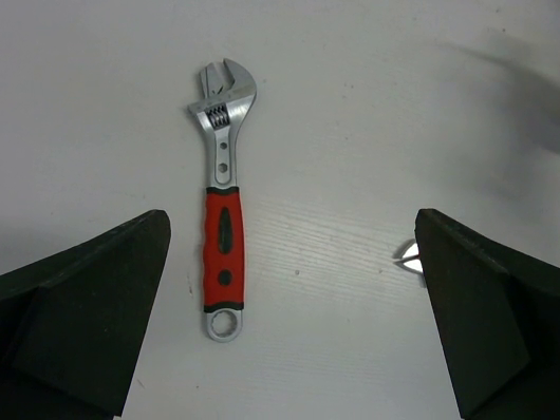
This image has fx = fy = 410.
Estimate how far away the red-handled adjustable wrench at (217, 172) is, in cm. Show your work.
Real size ≈ 24.9 cm
Edges: (208, 335), (224, 59)
Size in pixels = √((224 - 208)² + (335 - 59)²) = 276 px
Depth = focal length × real size / size in pixels = 410 × 24.9 / 276 = 37.0 cm
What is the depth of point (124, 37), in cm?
37.9
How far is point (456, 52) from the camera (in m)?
0.490
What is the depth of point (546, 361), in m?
0.069
